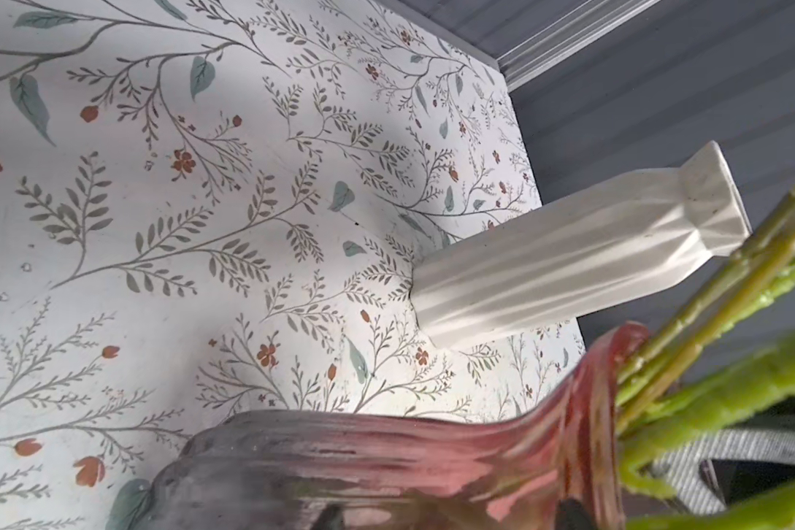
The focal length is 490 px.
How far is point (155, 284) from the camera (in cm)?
24.8
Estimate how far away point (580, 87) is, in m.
0.731
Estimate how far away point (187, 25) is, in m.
0.310
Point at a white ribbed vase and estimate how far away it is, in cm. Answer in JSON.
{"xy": [612, 243], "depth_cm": 31.1}
